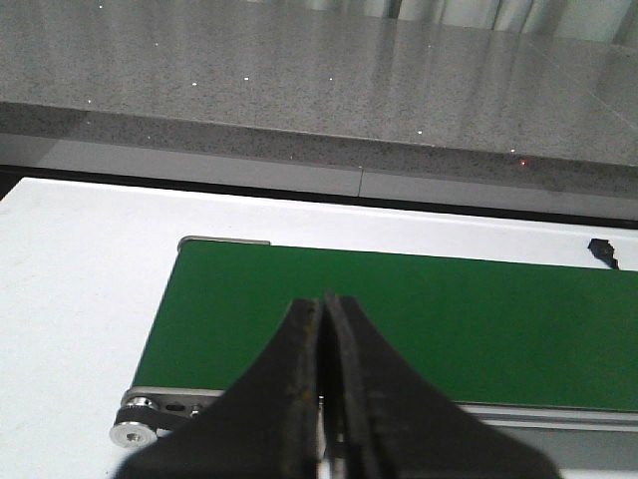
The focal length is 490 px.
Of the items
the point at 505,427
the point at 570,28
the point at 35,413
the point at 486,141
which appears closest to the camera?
the point at 505,427

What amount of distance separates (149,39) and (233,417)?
82.7 centimetres

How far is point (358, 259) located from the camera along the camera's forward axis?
0.430 metres

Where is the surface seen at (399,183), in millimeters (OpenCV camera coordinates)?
(100, -43, 614)

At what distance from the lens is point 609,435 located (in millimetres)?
351

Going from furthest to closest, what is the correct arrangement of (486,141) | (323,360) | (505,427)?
(486,141)
(505,427)
(323,360)

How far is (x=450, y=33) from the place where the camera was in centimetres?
103.9

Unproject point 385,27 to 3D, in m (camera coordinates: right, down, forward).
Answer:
(0.136, -0.394, 1.021)

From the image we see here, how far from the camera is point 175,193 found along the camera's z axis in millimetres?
608

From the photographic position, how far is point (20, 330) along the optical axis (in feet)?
1.354

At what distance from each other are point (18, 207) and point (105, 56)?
0.267 meters

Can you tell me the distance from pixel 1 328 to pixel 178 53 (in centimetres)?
48.0

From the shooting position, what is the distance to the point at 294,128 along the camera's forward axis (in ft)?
1.872

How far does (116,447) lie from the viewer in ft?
1.123

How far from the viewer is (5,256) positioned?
1.583ft

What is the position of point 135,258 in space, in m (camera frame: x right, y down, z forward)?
(-0.188, 0.042, 0.500)

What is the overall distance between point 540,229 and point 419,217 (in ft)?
0.509

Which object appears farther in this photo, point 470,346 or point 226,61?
point 226,61

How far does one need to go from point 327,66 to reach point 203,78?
205mm

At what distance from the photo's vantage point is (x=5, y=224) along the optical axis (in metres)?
0.524

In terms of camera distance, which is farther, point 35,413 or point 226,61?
point 226,61

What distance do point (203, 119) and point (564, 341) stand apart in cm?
42.6

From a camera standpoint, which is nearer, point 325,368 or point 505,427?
point 325,368
